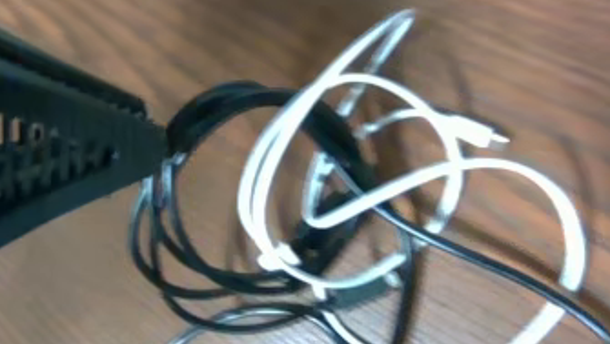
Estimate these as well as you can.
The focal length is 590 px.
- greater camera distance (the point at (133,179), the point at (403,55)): The point at (403,55)
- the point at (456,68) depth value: 26.5 cm
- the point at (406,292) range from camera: 25.2 cm
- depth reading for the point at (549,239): 23.6 cm
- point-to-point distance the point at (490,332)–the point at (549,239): 4.3 cm
